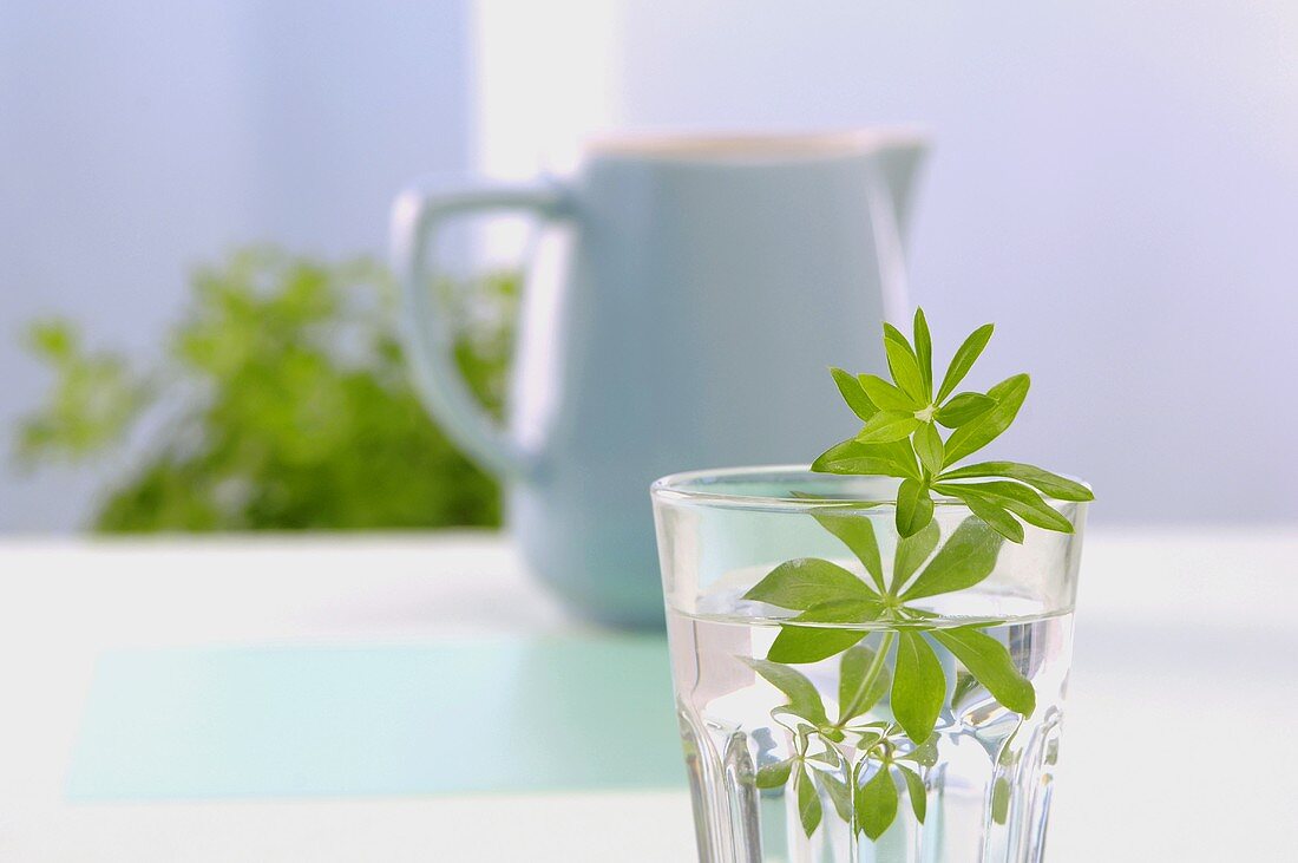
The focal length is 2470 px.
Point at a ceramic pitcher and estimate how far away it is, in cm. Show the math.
Pixel: (666, 332)
Opposite edges: (495, 472), (911, 133)
Span in pixels = √((911 - 495)² + (472 - 133)²) = 537 px
Real span ≈ 16.8 cm
Distance = focal length · real span / span in pixels = 2470 · 16.8 / 537 = 77.3 cm
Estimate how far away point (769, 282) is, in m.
0.764
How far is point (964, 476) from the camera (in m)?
0.454
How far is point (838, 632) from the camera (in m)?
0.449
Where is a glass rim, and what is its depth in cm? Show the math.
Pixel: (793, 504)
Opposite edges: (649, 488), (1086, 504)
Span in pixels = √((1086 - 649)² + (504 - 488)²) = 437 px
Real span ≈ 8.4 cm
Distance = focal length · real span / span in pixels = 2470 · 8.4 / 437 = 47.5 cm
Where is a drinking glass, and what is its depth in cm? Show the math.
Pixel: (861, 669)
Opposite edges: (656, 522), (1049, 795)
Span in pixels = √((1049 - 656)² + (795 - 522)²) = 479 px
Real span ≈ 9.0 cm
Distance = focal length · real span / span in pixels = 2470 · 9.0 / 479 = 46.4 cm
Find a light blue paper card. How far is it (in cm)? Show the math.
Pixel: (379, 719)
Opposite edges: (83, 730), (670, 708)
Span in pixels = √((670 - 83)² + (730 - 708)²) = 587 px
Real span ≈ 16.3 cm
Distance = focal length · real span / span in pixels = 2470 · 16.3 / 587 = 68.6 cm
